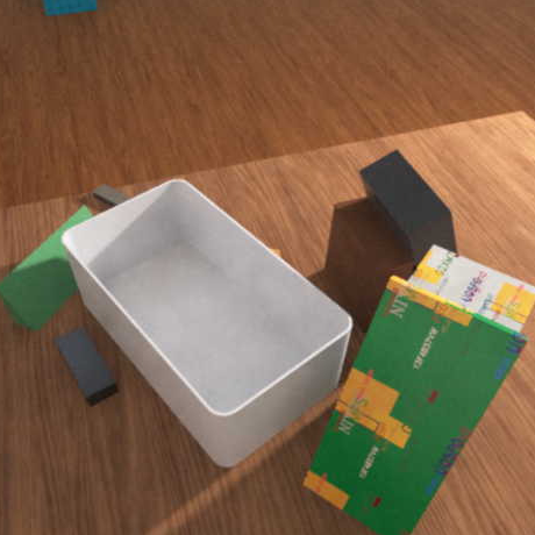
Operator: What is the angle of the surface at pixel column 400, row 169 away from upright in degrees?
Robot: 66
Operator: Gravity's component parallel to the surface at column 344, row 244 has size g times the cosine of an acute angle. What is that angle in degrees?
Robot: 0
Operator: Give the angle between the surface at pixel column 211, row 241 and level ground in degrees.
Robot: 90
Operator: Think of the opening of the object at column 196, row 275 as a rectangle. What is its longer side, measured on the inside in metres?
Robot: 0.28
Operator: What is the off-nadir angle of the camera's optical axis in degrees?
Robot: 44
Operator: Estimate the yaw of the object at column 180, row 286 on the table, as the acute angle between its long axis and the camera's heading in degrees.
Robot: 42
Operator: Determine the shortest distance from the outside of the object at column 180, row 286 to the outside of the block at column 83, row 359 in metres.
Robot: 0.02
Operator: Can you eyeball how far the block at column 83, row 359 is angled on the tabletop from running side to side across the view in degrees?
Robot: 55
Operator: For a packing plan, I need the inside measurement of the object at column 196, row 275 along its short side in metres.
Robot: 0.15
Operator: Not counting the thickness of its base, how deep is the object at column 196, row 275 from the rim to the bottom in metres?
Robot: 0.10
